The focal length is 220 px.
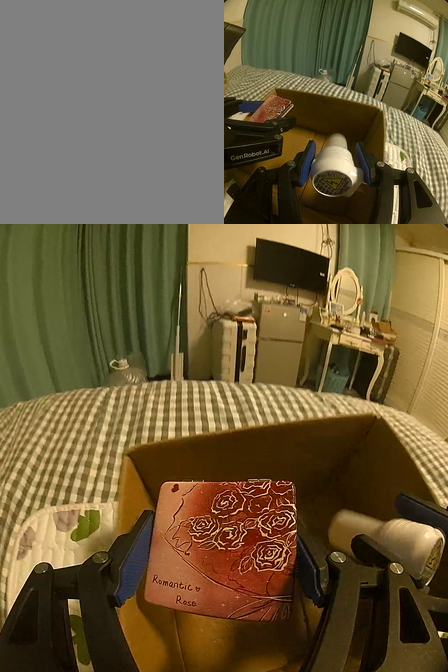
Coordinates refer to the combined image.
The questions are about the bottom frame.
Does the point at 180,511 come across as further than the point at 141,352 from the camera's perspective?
No

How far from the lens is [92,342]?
1.56 m

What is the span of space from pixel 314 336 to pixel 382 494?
2.03 metres

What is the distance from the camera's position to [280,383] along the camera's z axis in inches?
70.97

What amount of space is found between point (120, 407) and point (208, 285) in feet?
5.77

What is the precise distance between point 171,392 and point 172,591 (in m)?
0.32

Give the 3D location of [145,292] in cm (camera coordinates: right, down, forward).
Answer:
(-65.6, -134.8, 144.5)

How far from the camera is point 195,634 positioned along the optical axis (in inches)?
5.16

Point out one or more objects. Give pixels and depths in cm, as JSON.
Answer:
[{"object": "grey checked bedspread", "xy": [49, 435], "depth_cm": 26.4}, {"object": "flat red case", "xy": [227, 545], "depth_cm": 8.6}, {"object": "fridge", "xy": [276, 342], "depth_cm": 155.2}, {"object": "open cardboard box", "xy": [249, 442], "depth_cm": 15.2}, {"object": "floral quilt", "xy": [49, 542], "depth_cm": 16.3}]

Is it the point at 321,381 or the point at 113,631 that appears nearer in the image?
the point at 113,631

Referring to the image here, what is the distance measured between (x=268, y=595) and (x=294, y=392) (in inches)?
14.35

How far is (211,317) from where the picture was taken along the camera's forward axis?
5.488 ft

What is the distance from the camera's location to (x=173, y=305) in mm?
1595

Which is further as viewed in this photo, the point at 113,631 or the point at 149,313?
the point at 149,313

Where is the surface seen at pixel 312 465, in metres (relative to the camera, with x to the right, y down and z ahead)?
(0.083, 0.015, 0.193)

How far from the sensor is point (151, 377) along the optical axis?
77.62 inches

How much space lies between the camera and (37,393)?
874mm

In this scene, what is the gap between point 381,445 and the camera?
16.3cm
